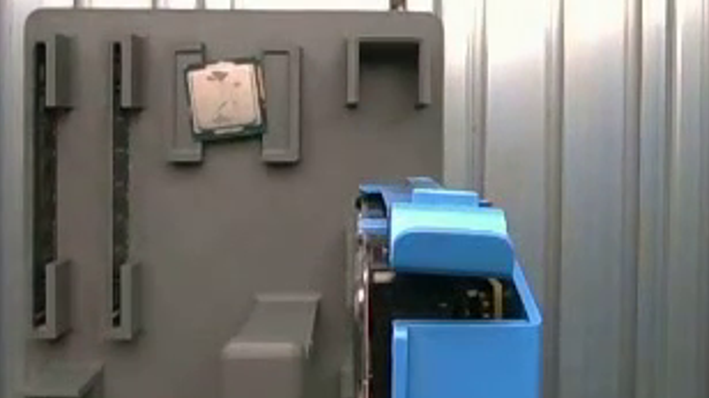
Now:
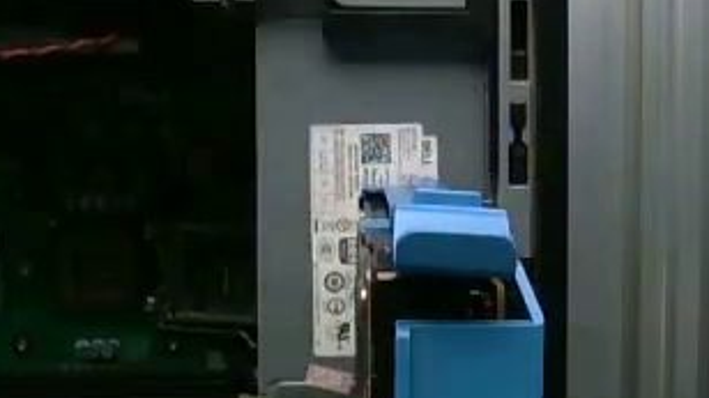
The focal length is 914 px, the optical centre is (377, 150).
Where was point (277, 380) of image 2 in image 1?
out of view
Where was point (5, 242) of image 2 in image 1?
out of view
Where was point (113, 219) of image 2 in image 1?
out of view
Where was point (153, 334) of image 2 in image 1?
out of view
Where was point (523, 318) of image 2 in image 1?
on the gripper
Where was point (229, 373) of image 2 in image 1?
out of view
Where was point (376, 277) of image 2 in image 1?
on the gripper
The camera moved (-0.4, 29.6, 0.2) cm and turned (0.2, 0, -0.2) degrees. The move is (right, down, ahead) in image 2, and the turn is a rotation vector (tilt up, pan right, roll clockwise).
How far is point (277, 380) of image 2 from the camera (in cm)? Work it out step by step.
Match in image 1: out of view, so can't triangulate
Depth ≈ 30.5 cm
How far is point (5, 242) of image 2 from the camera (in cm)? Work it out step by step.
Match in image 1: out of view, so can't triangulate
Depth ≈ 44.2 cm
